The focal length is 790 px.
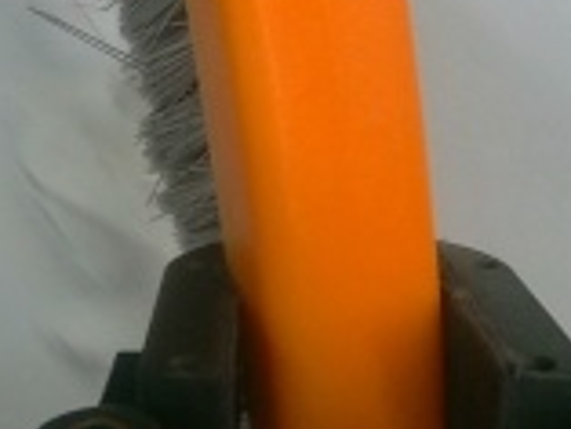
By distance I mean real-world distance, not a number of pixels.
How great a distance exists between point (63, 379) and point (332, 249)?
0.14 m

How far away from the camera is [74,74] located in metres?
0.22

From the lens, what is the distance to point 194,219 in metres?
0.13

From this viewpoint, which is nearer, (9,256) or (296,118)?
(296,118)

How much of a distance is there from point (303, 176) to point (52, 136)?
0.15m

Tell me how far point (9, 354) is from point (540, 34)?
173 millimetres

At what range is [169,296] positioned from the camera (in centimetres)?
9.1

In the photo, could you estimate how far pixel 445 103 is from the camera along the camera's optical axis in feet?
0.74

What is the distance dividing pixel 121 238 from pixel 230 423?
0.14 m

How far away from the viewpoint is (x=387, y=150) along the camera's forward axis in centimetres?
8.5

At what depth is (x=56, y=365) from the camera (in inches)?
7.90

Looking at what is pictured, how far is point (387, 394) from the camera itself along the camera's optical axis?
86 millimetres

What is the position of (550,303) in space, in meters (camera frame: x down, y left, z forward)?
(0.024, -0.071, 0.212)

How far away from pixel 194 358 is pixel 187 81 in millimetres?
50

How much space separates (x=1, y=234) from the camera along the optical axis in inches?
8.25

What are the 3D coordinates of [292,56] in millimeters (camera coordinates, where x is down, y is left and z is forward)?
(-16, -1, 82)

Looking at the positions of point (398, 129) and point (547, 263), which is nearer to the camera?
point (398, 129)

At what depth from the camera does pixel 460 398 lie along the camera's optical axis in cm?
8.5

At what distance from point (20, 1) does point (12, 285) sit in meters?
0.08

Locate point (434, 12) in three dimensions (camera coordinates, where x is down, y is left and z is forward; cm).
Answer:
(-5.8, -4.3, 23.5)
